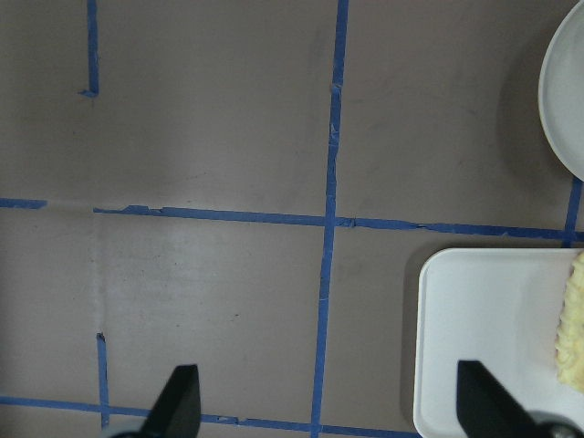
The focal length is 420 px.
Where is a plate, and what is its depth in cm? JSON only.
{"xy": [489, 303], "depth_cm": 43.8}
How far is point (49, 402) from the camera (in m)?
0.499
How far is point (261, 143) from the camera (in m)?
0.426
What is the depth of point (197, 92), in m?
0.421
